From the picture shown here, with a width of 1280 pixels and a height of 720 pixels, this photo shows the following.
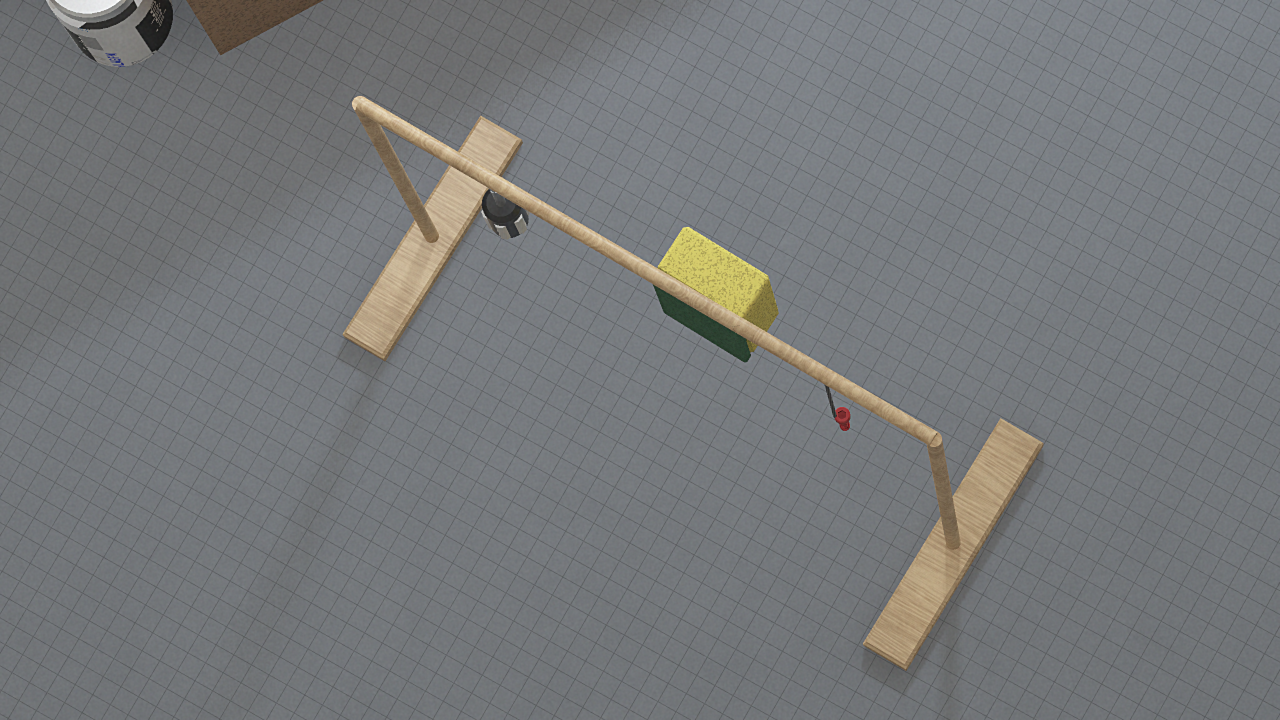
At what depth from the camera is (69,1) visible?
329.9 cm

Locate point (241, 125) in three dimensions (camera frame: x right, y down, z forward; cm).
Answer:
(-24.6, -14.5, 339.0)

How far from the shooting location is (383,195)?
11.065ft

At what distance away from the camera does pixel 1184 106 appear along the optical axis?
3339mm

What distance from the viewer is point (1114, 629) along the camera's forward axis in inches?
128.97

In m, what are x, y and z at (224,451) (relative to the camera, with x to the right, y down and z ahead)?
(-0.254, 0.056, 3.348)

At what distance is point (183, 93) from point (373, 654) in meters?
0.374

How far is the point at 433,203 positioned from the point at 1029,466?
39.9 centimetres

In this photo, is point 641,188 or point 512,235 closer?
point 512,235

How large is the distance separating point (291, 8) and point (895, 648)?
548mm

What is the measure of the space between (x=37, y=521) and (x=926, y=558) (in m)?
0.544

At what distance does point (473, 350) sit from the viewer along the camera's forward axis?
10.981 ft

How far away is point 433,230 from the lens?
332.9 centimetres

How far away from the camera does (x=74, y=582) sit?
3.339 m

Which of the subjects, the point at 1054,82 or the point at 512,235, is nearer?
the point at 512,235

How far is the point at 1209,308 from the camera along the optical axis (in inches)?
130.38

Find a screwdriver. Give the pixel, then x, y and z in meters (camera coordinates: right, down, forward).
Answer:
(504, 215), at (-0.076, -0.081, 3.090)
